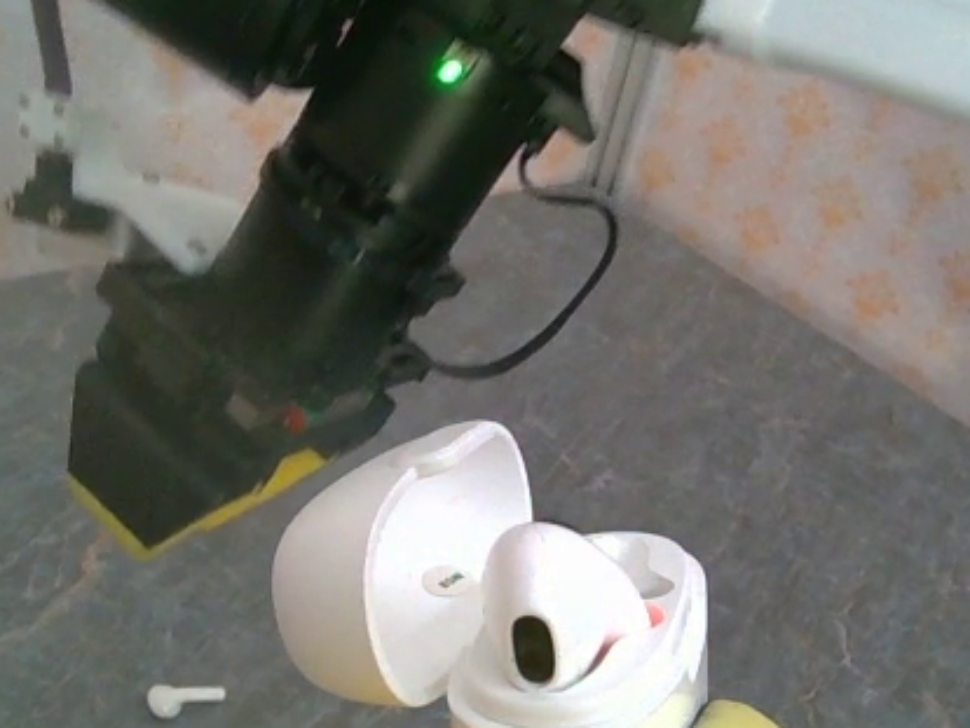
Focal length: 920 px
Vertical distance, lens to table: 38.7 cm
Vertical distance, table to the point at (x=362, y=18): 31.5 cm
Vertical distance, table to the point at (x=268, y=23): 31.3 cm
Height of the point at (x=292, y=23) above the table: 31.3 cm
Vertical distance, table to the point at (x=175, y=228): 24.3 cm
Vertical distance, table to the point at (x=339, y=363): 22.6 cm
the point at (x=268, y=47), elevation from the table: 30.7 cm
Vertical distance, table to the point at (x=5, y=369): 0.0 cm
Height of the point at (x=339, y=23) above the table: 31.2 cm
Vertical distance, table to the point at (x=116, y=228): 23.2 cm
